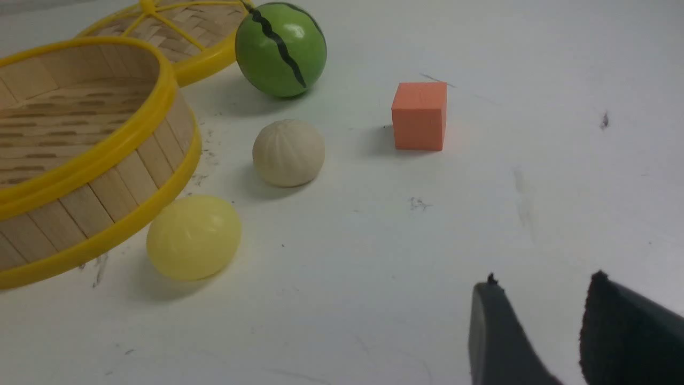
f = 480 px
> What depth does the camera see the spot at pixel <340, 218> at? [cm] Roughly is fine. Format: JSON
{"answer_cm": 32}
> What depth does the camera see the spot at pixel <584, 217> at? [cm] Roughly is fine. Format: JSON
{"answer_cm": 29}
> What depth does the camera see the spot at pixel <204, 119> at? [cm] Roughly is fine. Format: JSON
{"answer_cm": 43}
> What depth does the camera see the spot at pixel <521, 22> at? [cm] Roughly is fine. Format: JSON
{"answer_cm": 47}
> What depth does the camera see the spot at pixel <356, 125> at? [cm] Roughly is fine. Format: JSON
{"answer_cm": 39}
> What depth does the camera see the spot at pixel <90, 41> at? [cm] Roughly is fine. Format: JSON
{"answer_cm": 43}
